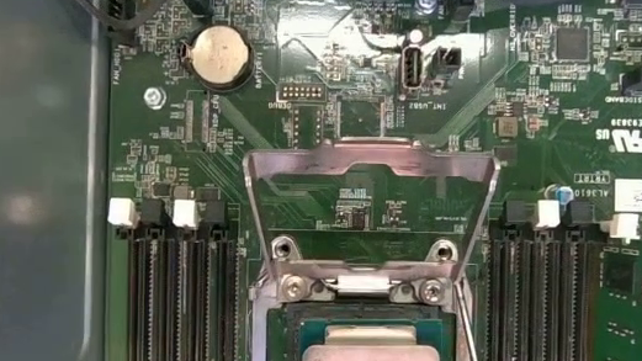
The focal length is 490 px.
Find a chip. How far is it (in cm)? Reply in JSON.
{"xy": [571, 38], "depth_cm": 17.0}
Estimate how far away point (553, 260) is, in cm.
16.6
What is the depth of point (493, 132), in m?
0.171
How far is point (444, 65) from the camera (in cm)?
16.1
